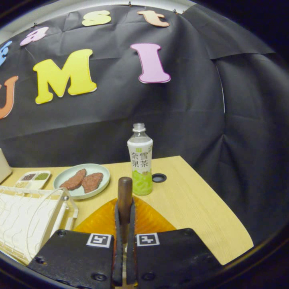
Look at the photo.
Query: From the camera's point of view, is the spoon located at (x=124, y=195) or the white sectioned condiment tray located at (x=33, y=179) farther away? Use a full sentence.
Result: As for the white sectioned condiment tray located at (x=33, y=179) and the spoon located at (x=124, y=195), the farther away is the white sectioned condiment tray.
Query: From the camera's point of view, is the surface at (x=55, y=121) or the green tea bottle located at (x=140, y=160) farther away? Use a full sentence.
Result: As for the green tea bottle located at (x=140, y=160) and the surface at (x=55, y=121), the farther away is the surface at (x=55, y=121).
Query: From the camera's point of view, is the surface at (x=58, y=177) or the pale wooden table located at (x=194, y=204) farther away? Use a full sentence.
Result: As for the pale wooden table located at (x=194, y=204) and the surface at (x=58, y=177), the farther away is the surface at (x=58, y=177).
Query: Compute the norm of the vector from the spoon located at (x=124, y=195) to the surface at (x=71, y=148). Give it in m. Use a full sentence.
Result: Measured in 3D, the distance from the spoon located at (x=124, y=195) to the surface at (x=71, y=148) is 0.591m.
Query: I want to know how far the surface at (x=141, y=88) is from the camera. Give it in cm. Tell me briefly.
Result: The surface at (x=141, y=88) lies at roughly 56.3cm from the camera.
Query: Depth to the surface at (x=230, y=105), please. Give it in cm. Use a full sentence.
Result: From the viewpoint of this photo, the surface at (x=230, y=105) is 59.5cm away.
